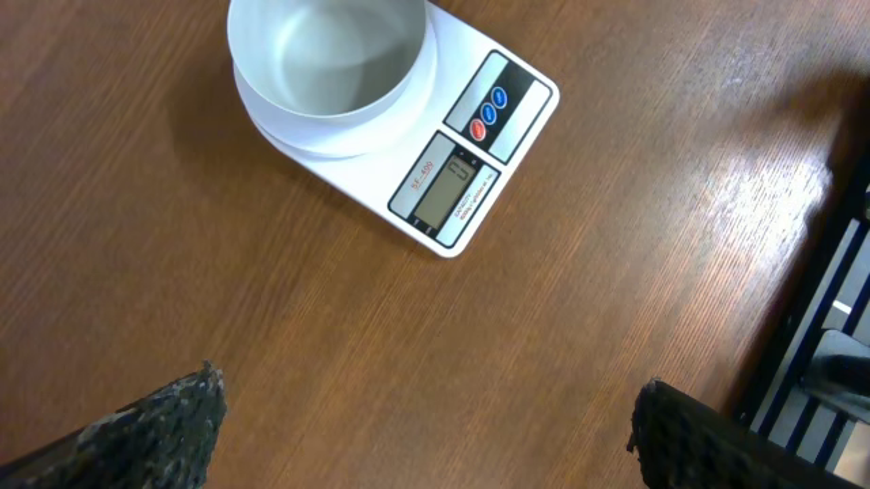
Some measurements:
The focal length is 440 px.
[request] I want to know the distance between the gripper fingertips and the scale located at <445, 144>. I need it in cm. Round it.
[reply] 25
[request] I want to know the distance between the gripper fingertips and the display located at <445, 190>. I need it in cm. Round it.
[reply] 23
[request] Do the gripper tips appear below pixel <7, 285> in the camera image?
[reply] yes
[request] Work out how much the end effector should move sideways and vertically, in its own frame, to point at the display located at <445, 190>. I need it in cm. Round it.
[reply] 1 to the right / 3 down
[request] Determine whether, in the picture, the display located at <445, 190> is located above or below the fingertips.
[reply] above
